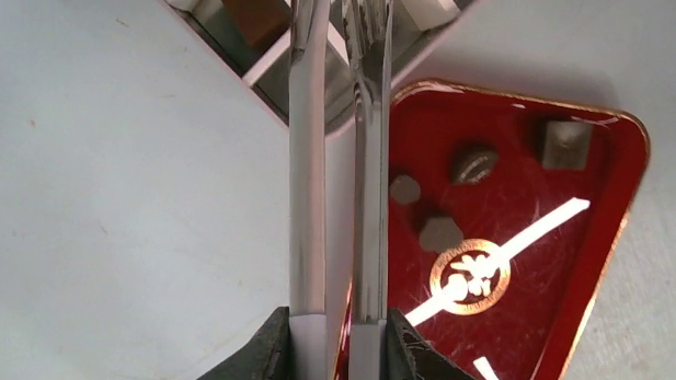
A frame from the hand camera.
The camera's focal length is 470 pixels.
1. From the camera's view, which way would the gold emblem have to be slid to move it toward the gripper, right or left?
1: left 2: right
1
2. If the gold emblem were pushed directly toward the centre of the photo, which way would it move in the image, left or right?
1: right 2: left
2
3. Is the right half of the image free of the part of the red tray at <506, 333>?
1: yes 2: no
2
